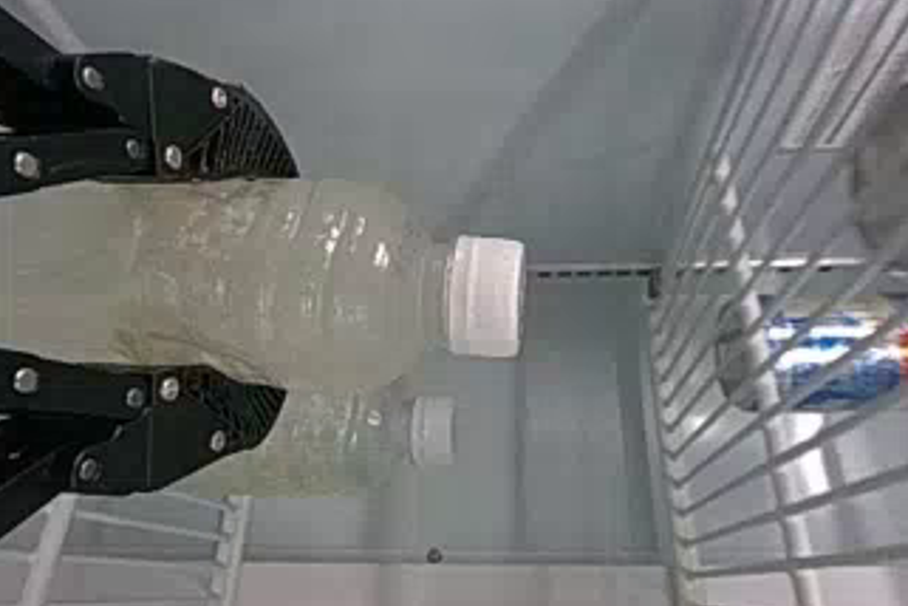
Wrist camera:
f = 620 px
Q1. Measuring sideways from the bottle at (278, 278), which edge of the frame, left or right, could a ruler reach only in the longest distance?
A1. right

Q2. Suppose a robot must pull the bottle at (278, 278), not push it, so it ends up further off-centre in the image. Which side of the bottle at (278, 278) should the gripper hold, left or right?
A2. left

